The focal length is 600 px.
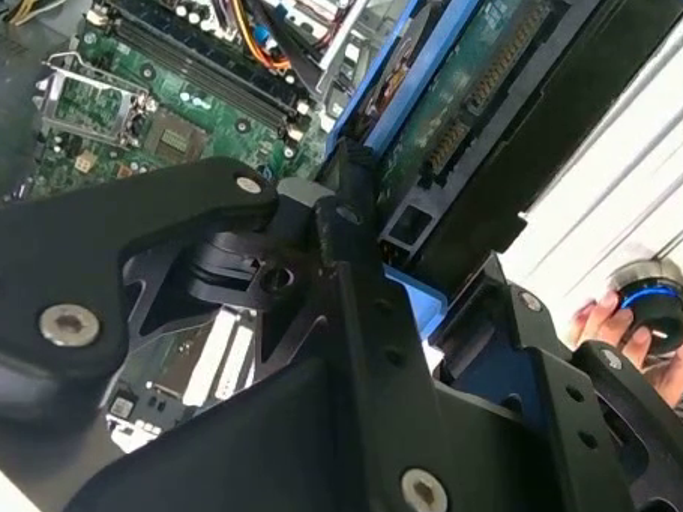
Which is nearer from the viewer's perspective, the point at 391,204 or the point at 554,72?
the point at 554,72

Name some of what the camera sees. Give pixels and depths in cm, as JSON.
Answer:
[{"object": "blue carrier", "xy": [490, 87], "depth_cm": 11.0}]

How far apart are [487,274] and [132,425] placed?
1.106 feet

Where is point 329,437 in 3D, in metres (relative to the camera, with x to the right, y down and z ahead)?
(-0.001, 0.022, 0.074)

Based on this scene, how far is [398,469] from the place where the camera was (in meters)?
0.065

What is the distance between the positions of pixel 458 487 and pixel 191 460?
29 millimetres

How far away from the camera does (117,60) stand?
419 millimetres

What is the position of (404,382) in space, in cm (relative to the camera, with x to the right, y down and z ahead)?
(0.8, 1.6, 7.7)

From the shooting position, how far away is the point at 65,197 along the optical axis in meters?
0.085

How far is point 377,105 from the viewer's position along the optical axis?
0.167 m

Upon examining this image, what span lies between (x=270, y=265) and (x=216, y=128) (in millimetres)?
356

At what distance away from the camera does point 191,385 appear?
18.02 inches

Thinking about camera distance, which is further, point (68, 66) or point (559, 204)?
point (559, 204)

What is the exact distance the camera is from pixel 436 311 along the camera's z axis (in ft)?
0.422

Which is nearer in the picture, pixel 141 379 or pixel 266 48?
pixel 266 48

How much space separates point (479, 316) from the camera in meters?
0.129

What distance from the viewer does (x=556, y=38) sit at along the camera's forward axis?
0.339 feet

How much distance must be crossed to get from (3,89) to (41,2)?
7.2 cm
